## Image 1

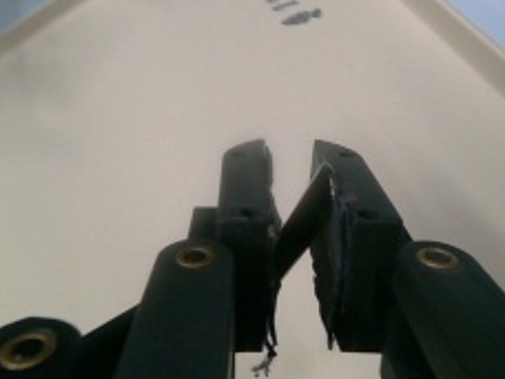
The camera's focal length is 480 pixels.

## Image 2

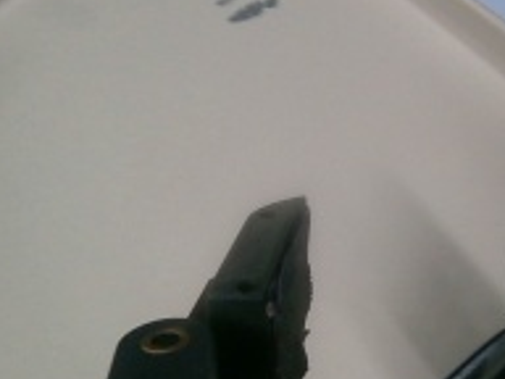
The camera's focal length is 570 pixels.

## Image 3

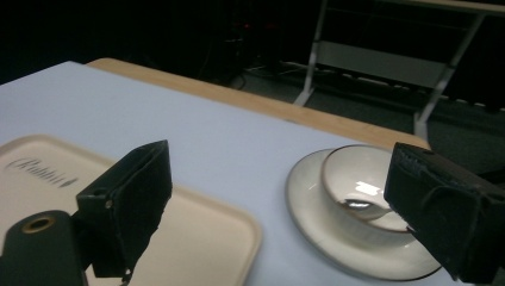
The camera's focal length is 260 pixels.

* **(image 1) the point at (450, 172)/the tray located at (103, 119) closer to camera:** point at (450, 172)
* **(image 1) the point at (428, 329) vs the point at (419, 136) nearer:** point at (428, 329)
